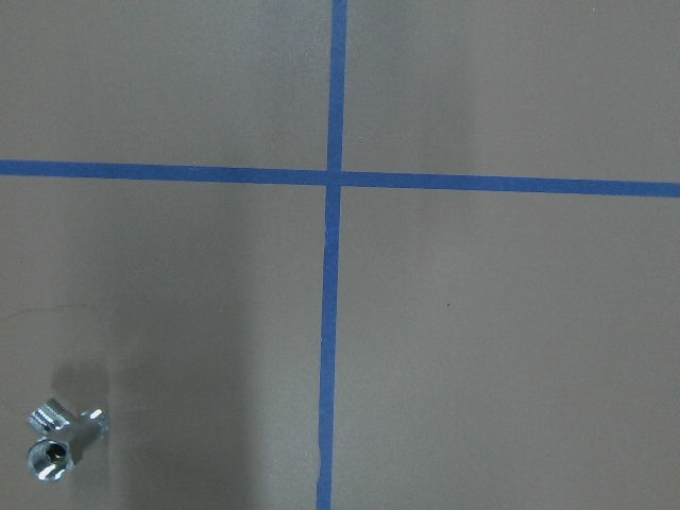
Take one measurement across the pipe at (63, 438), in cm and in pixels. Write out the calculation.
Physical size ~ 4.0 cm
Edge pixels: (35, 410), (81, 457)
Size in pixels = sqrt((81 - 35)**2 + (457 - 410)**2) = 66 px
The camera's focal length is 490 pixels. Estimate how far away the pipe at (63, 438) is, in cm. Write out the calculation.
Depth = focal length * physical size / size in pixels = 490 * 4.0 / 66 = 29.7 cm
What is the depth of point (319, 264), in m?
0.33
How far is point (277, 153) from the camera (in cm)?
32.9
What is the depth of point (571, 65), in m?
0.34
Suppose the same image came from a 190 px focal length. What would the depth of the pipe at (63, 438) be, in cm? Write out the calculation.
Depth = focal length * physical size / size in pixels = 190 * 4.0 / 66 = 11.5 cm
